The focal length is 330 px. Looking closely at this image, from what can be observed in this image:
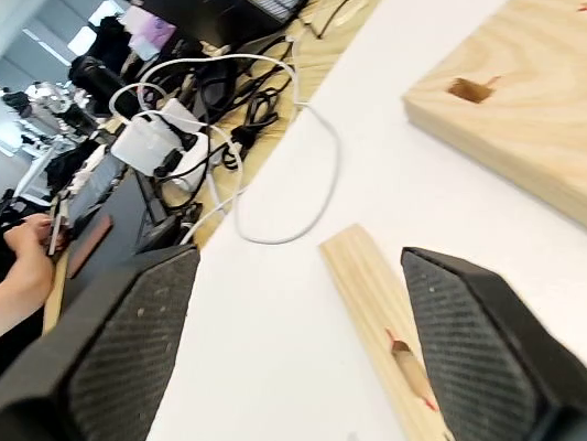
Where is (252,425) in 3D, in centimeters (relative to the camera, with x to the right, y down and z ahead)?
(-2.9, 14.3, 22.5)

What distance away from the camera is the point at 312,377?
8.53 inches

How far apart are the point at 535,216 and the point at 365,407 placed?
0.142 meters

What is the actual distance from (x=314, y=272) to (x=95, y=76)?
3.044 ft

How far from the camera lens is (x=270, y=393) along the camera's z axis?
0.756 feet

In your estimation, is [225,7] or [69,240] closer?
[225,7]

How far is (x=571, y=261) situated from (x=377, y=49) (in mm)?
310

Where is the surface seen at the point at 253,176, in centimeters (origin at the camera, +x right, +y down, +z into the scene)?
(-5.1, -5.5, 43.3)

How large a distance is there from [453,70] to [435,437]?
0.241 m

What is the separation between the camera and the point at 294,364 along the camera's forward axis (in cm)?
23.1

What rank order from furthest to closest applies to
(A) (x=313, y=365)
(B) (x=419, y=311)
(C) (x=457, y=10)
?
(C) (x=457, y=10)
(A) (x=313, y=365)
(B) (x=419, y=311)

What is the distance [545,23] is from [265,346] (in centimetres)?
29.4

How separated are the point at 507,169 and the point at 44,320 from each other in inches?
33.09

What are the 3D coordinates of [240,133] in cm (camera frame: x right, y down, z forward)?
(-7.3, -11.9, 47.4)

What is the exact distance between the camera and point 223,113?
1.987 feet

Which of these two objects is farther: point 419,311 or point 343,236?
point 343,236

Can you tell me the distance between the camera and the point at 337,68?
42.0 centimetres

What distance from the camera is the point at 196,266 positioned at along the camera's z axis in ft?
0.321

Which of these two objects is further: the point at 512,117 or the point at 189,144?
the point at 189,144

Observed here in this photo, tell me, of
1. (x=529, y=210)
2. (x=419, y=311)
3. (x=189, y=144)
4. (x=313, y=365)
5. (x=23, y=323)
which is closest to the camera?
(x=419, y=311)

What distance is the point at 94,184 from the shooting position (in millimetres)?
1003

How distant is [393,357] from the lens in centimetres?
17.1

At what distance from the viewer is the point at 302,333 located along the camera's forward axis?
0.792ft
